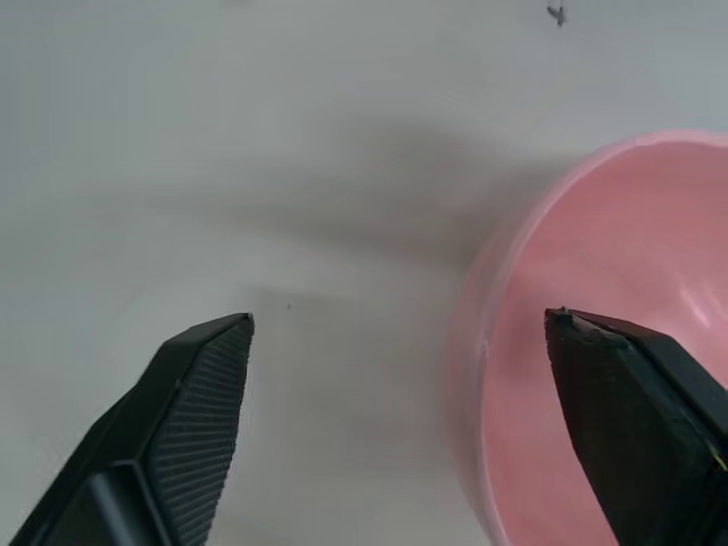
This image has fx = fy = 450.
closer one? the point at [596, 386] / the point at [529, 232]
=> the point at [596, 386]
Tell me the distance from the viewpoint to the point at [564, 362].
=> around 0.092 m
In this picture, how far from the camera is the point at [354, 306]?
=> around 0.139 m
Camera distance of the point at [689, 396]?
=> around 0.062 m
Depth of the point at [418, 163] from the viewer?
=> around 0.149 m
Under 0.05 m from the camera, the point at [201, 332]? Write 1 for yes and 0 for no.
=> 0
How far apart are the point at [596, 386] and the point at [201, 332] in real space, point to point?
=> around 0.072 m
